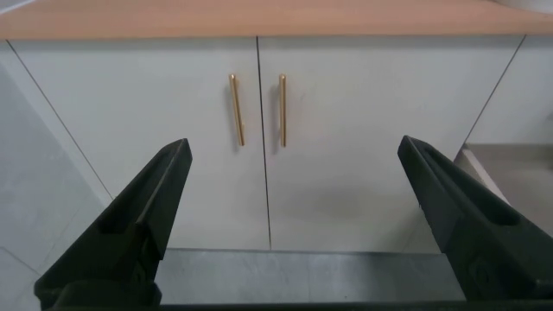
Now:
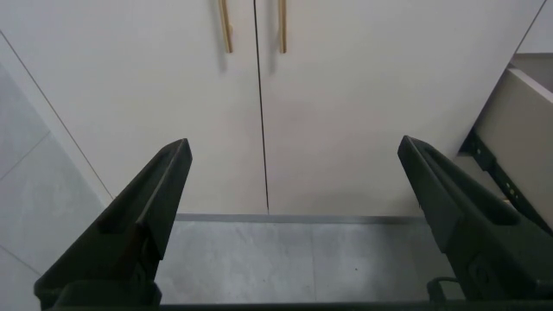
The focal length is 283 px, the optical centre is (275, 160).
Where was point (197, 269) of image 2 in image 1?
[209, 295]
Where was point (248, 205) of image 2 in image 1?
[253, 242]
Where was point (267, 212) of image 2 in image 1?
[269, 247]
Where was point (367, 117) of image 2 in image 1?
[352, 183]
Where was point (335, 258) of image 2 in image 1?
[328, 287]
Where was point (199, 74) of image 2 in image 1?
[216, 154]
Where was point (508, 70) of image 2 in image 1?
[462, 149]
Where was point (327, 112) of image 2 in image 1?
[319, 180]
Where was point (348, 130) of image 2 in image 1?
[337, 191]
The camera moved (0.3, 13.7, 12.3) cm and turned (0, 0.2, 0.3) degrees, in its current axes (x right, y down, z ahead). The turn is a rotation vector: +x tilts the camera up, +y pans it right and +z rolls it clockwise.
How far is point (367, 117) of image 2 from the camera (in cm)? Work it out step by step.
Same point in image 1: (352, 183)
Lens distortion: small
Without the rotation = (352, 183) rotated by (0, -0.2, -0.3) degrees = (351, 183)
Parallax in y = 183 - 117 = 66 px
Pixels from centre = 183 - 160 = 23 px
Depth = (focal length · move down - pixels from centre · move ahead) / parallax = (283 · 13.7 - 23 · 12.3) / 66 = (3877.1 - 282.9) / 66 = 3594.2 / 66 = 54.5 cm
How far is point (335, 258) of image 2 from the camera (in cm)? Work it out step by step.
Same point in image 1: (328, 287)
Lens distortion: small
Without the rotation = (328, 287) rotated by (0, -0.2, -0.3) degrees = (328, 287)
Parallax in y = 287 - 258 = 29 px
Pixels from centre = 287 - 160 = 127 px
Depth = (focal length · move down - pixels from centre · move ahead) / parallax = (283 · 13.7 - 127 · 12.3) / 29 = (3877.1 - 1562.1) / 29 = 2315 / 29 = 79.8 cm
